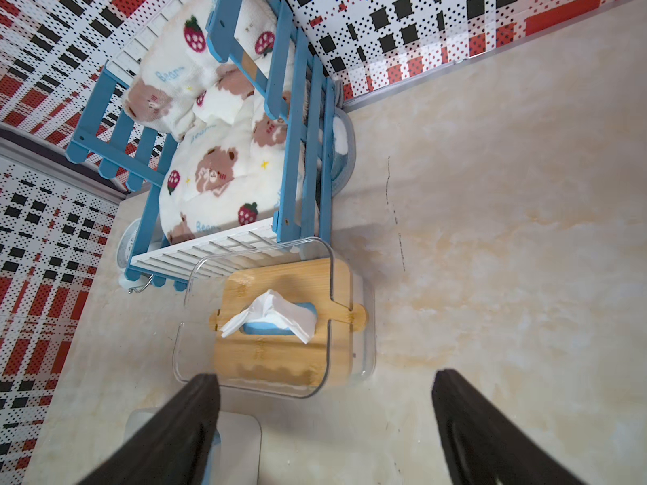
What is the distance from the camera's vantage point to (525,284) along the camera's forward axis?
24.5 cm

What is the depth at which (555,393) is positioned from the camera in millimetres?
214

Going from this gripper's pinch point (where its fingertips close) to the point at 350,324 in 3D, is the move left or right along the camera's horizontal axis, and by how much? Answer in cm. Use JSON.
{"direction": "right", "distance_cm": 2.4}

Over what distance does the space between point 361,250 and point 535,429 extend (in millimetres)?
211

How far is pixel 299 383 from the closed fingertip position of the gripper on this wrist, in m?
0.169

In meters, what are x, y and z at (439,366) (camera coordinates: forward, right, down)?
(0.257, 0.109, 0.108)

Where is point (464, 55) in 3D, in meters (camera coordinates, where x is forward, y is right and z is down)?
(0.373, 0.195, -0.242)

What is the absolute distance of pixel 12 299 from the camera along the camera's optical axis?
1.977ft

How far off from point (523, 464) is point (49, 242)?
3.084 ft

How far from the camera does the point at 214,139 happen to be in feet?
1.368

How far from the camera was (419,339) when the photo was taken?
0.272 m

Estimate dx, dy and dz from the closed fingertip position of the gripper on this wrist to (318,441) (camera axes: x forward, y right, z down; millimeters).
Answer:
(194, -6, 147)

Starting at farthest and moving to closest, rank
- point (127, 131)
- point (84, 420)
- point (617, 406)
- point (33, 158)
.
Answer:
1. point (33, 158)
2. point (84, 420)
3. point (127, 131)
4. point (617, 406)

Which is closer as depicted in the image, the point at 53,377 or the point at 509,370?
the point at 509,370

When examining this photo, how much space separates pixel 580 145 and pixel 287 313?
1.032 feet

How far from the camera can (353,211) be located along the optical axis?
35.9cm

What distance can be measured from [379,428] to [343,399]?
4.3 centimetres

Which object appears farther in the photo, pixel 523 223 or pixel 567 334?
pixel 523 223

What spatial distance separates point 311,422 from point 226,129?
391mm

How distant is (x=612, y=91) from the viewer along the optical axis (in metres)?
0.260

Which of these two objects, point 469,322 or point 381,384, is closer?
point 469,322

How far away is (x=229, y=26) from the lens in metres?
0.249

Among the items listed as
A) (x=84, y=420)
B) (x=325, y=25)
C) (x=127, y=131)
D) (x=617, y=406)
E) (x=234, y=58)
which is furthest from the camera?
(x=84, y=420)

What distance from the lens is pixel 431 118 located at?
1.144ft

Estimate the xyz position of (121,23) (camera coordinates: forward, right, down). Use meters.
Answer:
(0.390, -0.295, -0.299)

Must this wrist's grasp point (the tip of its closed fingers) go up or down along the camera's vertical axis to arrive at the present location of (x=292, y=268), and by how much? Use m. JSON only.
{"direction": "up", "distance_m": 0.023}

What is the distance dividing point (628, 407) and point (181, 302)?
546 mm
